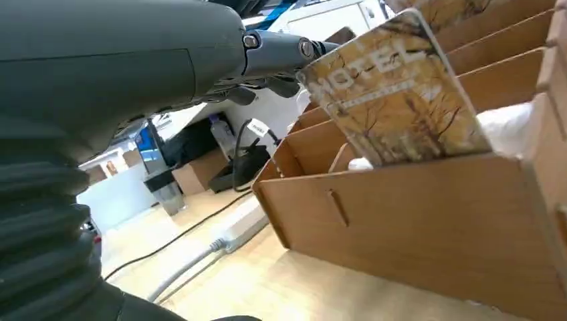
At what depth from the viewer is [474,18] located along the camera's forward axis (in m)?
0.153

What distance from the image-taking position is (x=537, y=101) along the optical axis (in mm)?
92

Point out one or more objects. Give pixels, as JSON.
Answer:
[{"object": "brown-and-gold hotel card", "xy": [394, 100]}]

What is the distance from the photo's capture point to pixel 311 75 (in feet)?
0.368
